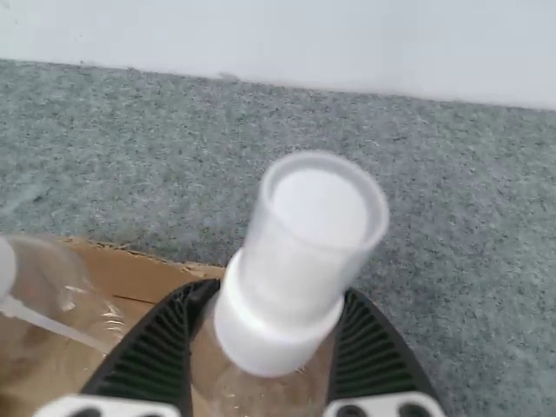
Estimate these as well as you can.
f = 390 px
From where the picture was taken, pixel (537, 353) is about 21 cm away.
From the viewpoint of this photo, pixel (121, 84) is 29 cm away.
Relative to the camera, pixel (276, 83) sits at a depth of 31 cm.
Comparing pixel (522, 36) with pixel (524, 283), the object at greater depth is pixel (522, 36).
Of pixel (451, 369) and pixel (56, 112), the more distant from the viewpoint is pixel (56, 112).
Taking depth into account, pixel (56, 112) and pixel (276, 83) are 16 cm apart.
